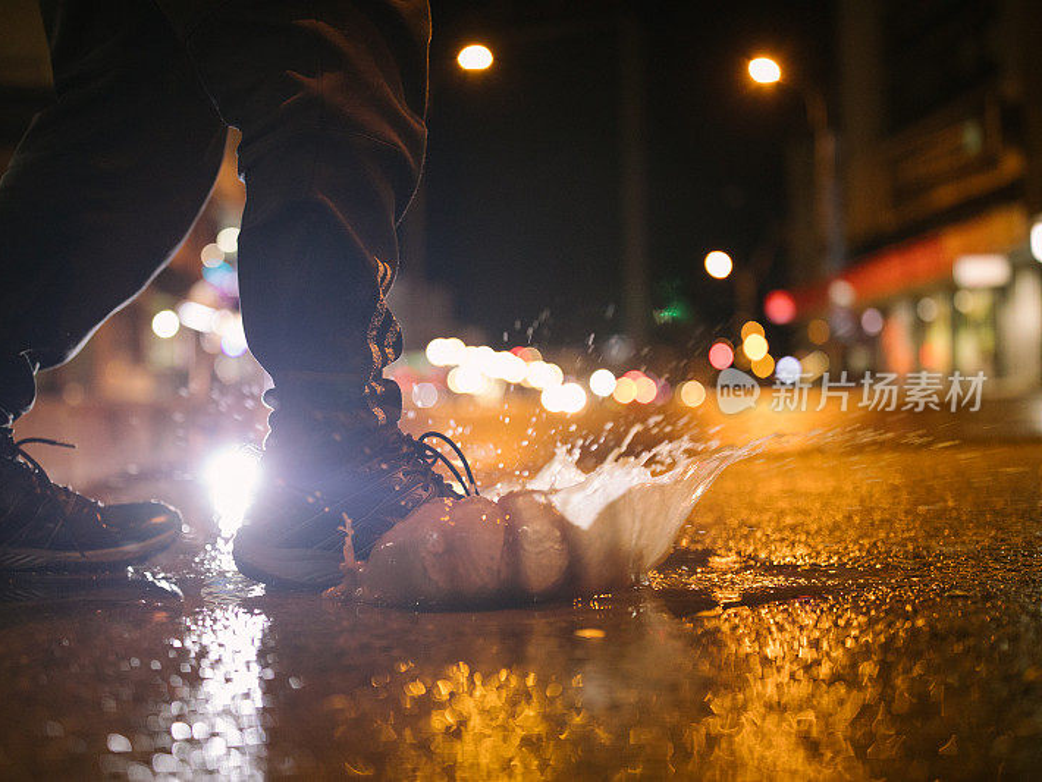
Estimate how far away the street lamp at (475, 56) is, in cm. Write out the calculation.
Opposite edges: (456, 58), (493, 58)
Real size ≈ 29.4 cm
Size in the image = 493 − 456 = 37 px
Focal length ≈ 1040 px
Depth = focal length × real size / size in the image = 1040 × 29.4 / 37 = 826.4 cm
